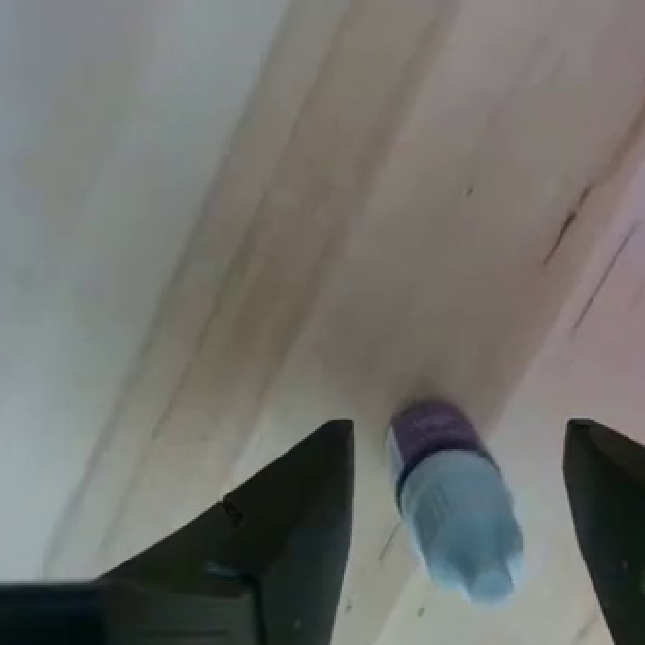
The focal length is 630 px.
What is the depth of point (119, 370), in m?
0.12
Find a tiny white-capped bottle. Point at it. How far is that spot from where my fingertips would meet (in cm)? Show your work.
Where the fingertips would meet: at (475, 459), depth ≈ 10.9 cm
Tiny white-capped bottle: at (457, 506), depth ≈ 9.5 cm
Ahead = object depth - fingertip depth = 9.5 - 10.9 = -1.4 cm
Right of the fingertips ≈ -0.4 cm
Down from the fingertips ≈ 0.5 cm
Distance = sqrt(ahead^2 + right^2 + down^2) = sqrt((-1.4)^2 + (-0.4)^2 + 0.5^2) = 1.5 cm
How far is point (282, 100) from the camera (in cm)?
10.8
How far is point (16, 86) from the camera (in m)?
0.10
